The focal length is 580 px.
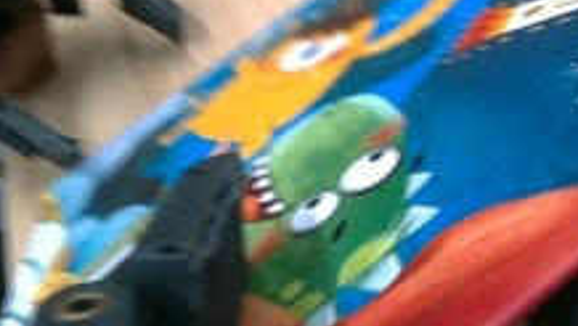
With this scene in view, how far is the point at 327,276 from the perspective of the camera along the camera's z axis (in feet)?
0.306

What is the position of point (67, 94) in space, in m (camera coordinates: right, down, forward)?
(-0.120, -0.038, 0.321)

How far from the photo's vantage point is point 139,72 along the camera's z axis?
30.3cm

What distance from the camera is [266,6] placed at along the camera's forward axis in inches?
11.36

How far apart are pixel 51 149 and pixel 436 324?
8.33 inches

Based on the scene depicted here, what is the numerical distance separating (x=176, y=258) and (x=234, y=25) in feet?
0.769

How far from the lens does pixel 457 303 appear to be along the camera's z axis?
0.247ft

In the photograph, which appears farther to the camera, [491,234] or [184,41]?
[184,41]

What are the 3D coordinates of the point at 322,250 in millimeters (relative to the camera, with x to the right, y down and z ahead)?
(6, 15, 100)

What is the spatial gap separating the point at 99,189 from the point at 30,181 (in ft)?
0.283

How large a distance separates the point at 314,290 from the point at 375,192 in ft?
0.076

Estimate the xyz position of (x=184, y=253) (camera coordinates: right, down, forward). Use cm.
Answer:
(-1.3, 1.1, 7.2)

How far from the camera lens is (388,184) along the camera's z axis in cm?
10.5

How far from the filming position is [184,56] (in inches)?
11.54

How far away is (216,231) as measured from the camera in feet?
0.258

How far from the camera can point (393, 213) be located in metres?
0.096

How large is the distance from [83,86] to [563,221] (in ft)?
0.948

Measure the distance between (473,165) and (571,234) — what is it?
0.023 meters

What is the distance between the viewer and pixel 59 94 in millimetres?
325
